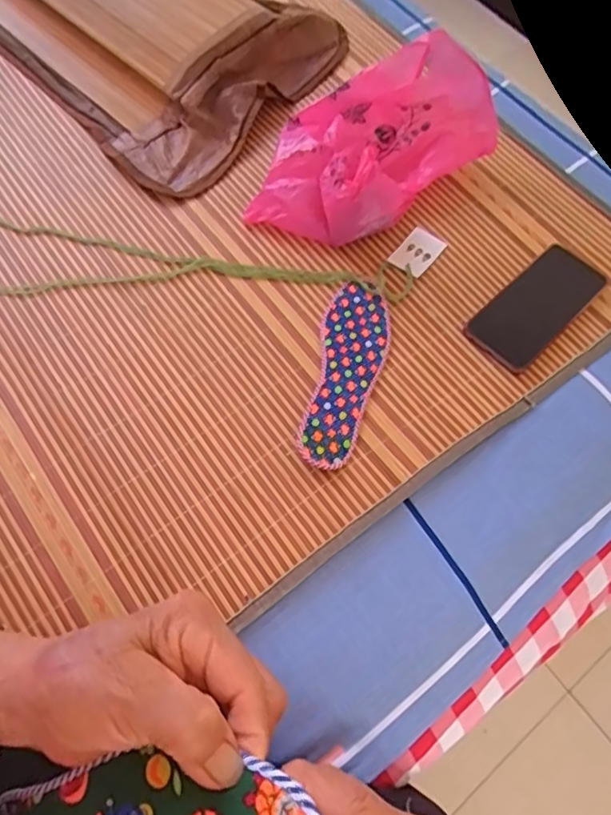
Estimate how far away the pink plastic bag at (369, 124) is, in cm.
63.4
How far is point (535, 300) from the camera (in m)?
0.60
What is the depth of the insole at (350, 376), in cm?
56.3
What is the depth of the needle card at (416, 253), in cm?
63.5
